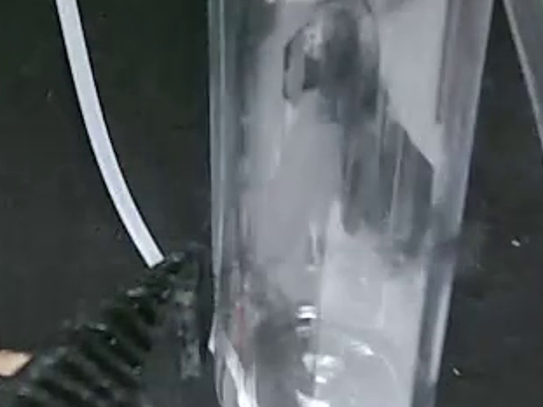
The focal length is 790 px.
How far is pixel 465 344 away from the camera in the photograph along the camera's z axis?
0.175 m

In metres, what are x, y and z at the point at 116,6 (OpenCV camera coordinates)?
(-0.030, -0.038, 0.149)

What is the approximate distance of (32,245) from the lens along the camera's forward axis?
0.177 meters

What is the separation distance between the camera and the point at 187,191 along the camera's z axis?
6.61 inches

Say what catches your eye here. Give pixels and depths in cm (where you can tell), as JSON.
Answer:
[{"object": "thin white tube", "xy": [103, 140], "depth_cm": 16.3}, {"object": "clear bare bottle", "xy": [343, 110]}]

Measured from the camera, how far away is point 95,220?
0.172 metres

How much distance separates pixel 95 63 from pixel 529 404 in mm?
121

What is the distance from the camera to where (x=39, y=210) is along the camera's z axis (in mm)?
172

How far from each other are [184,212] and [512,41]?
0.075 metres

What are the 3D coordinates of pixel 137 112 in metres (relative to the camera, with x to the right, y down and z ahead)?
(-0.027, -0.018, 0.160)

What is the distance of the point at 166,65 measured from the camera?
0.155 meters

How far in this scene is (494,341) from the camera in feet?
0.572

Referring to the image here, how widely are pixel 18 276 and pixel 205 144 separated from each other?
0.055 metres

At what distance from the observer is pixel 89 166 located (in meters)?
0.166
